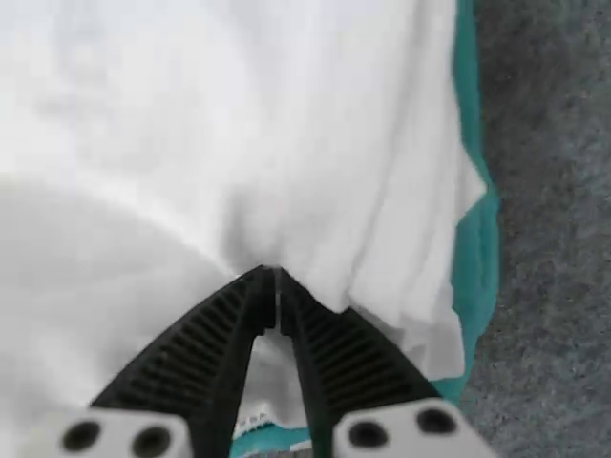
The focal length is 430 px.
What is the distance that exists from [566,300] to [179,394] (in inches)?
6.86

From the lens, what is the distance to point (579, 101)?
0.170 metres

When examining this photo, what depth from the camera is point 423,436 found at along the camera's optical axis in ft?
0.238

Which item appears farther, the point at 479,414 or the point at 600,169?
the point at 479,414

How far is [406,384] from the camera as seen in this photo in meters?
0.088

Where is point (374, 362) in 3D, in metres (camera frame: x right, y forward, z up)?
(0.016, 0.094, -0.030)

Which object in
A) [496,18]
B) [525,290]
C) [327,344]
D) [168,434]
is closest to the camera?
[168,434]

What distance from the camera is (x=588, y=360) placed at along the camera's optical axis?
7.74 inches

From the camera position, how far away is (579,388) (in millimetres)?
200

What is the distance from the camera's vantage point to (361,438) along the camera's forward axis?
75 millimetres

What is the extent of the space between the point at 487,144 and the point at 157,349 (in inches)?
5.67

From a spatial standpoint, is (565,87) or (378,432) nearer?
(378,432)

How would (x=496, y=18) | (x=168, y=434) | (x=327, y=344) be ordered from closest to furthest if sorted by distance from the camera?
1. (x=168, y=434)
2. (x=327, y=344)
3. (x=496, y=18)

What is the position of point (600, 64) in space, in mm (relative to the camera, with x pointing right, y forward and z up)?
(115, 166, 61)

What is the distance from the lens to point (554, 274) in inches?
7.34

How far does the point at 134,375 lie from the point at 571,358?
192 mm

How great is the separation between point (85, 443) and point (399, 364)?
0.061 metres

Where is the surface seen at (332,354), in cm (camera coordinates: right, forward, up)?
(0.7, 9.6, -2.9)

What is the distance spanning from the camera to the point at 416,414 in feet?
0.253

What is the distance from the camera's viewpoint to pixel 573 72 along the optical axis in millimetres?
167

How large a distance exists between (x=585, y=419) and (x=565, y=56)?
0.165m

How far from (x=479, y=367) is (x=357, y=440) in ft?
0.474

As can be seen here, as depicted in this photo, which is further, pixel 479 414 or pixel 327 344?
pixel 479 414
